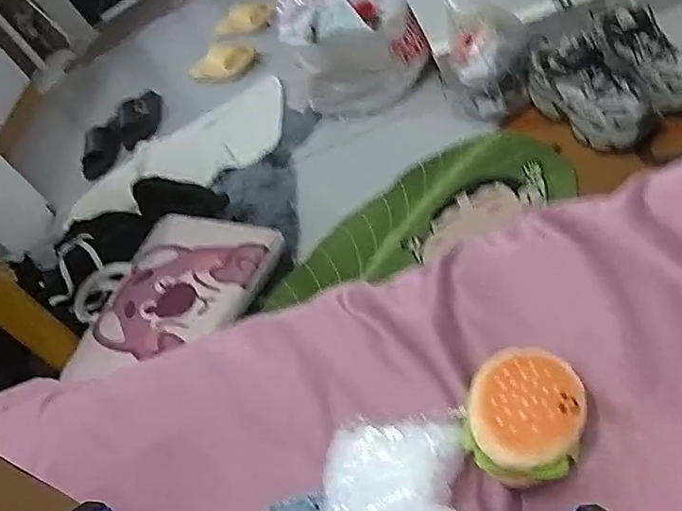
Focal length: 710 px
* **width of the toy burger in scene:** 5.0 cm
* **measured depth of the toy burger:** 27.6 cm
